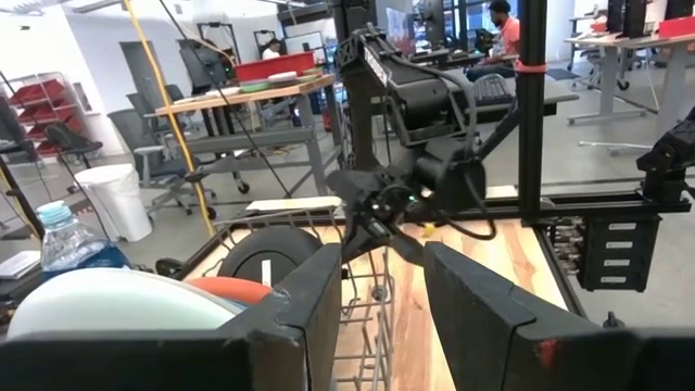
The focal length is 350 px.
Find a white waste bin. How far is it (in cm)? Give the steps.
Location: (110, 180)
Endpoints: (101, 167), (142, 237)
Apparent size = sqrt((142 - 101)^2 + (237 - 167)^2) = 81 px
Actual size: about 59.5 cm
Distance = focal length * actual size / apparent size = 350 * 59.5 / 81 = 257.1 cm
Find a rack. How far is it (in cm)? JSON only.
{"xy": [41, 99], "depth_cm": 409.6}
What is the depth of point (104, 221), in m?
2.60
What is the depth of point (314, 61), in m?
2.63
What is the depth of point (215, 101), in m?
2.26
